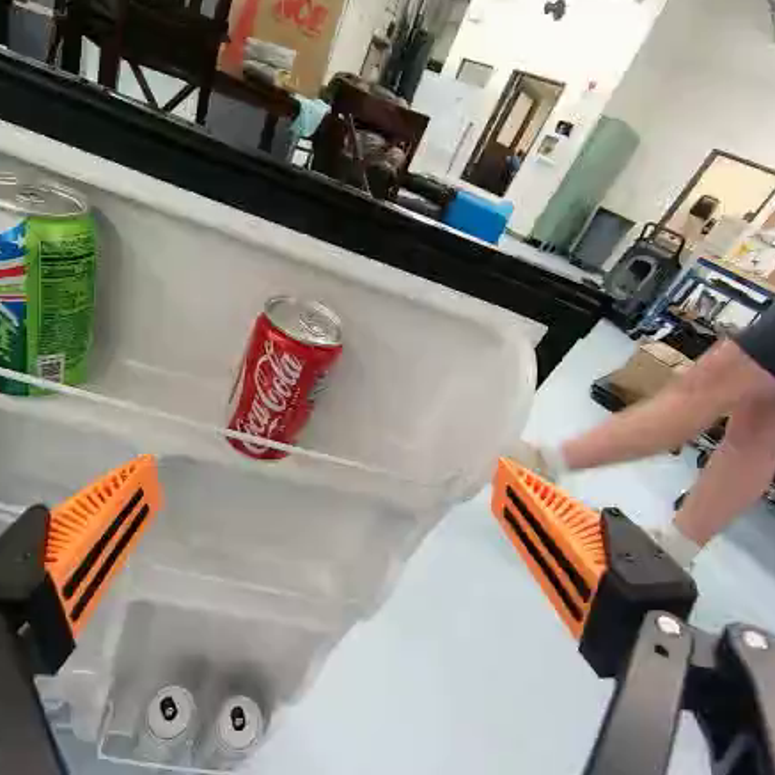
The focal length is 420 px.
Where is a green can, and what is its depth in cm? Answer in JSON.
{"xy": [27, 238], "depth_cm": 20.6}
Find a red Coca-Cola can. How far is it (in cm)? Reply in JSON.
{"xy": [291, 353], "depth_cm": 24.3}
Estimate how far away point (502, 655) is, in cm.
94.5
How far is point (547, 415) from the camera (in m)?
2.019
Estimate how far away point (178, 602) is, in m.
0.382
